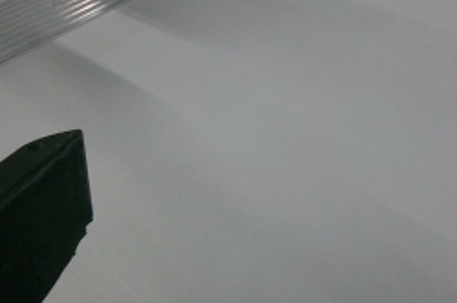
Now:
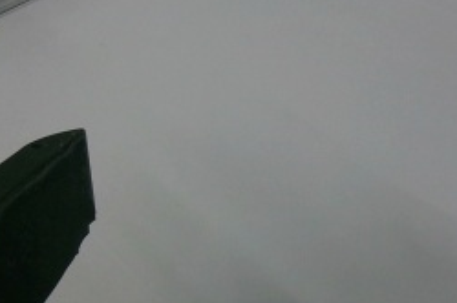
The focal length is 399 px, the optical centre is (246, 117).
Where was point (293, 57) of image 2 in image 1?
[289, 92]
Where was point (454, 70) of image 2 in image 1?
[439, 101]
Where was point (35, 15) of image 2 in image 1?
[48, 56]
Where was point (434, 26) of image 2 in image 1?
[420, 59]
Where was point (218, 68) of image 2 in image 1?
[220, 103]
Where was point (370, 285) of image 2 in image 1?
out of view
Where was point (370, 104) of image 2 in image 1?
[361, 135]
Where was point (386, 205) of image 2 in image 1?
[378, 230]
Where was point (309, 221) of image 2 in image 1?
[307, 247]
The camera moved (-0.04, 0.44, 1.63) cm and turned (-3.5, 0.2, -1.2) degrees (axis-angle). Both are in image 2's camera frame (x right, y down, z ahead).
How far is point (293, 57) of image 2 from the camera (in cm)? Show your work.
In image 1: (289, 92)
Lens distortion: small
Corrected for the turn = (289, 92) rotated by (3.5, -0.2, 1.2) degrees = (289, 68)
Shift in y = 68 - 57 = 11 px
Pixels from centre = 68 - 117 = -49 px
Depth = (focal length · move down - pixels from centre · move ahead) / shift = (399 · 0.44 - (-49) · 1.63) / 11 = (175.56 - (-79.87)) / 11 = 255.43 / 11 = 23.2 cm
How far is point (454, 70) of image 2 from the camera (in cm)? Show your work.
In image 1: (439, 101)
Lens distortion: small
Corrected for the turn = (439, 101) rotated by (3.5, -0.2, 1.2) degrees = (439, 81)
Shift in x = 439 - 454 = -15 px
Pixels from centre = 439 - 246 = 193 px
Depth = (focal length · move right - pixels from centre · move ahead) / shift = (399 · (-0.04) - 193 · 1.63) / (-15) = (-15.96 - 314.59) / (-15) = -330.55 / (-15) = 22.0 cm
